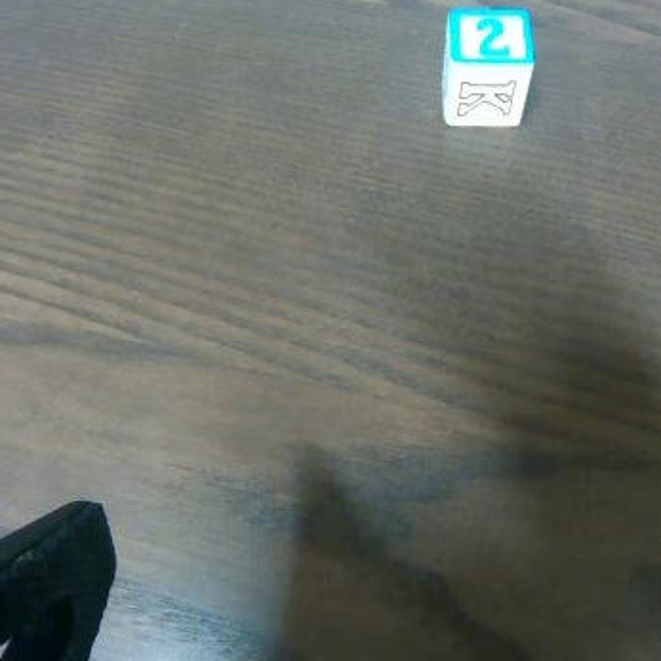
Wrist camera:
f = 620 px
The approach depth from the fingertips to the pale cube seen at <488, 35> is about 16.9 cm.
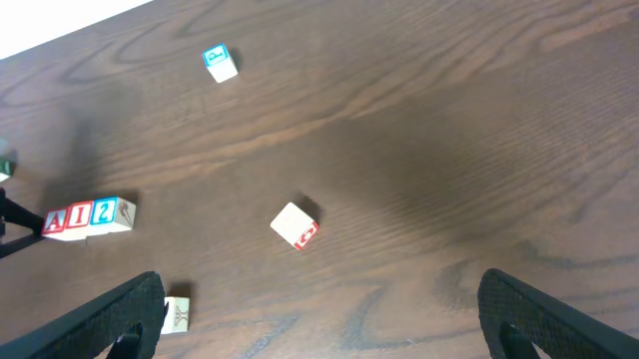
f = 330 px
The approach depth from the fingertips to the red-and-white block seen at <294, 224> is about 18.3 cm.
